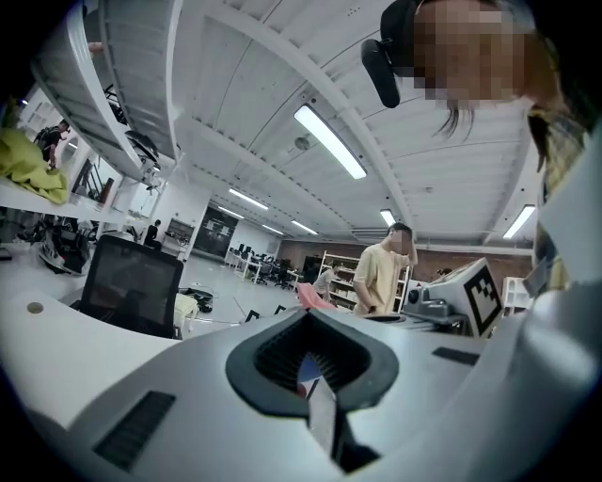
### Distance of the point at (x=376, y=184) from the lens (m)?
It's 2.3 metres away.

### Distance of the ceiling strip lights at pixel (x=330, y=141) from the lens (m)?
It's 1.4 metres away.

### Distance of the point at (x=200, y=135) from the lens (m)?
It's 1.9 metres away.

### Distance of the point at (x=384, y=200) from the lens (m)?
It's 2.7 metres away.

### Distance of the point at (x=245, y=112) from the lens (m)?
It's 1.6 metres away.

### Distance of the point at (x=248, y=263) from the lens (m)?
It's 4.8 metres away.

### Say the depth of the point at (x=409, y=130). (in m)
Looks like 1.2 metres.

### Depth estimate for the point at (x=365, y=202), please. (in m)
Looks like 3.0 metres.

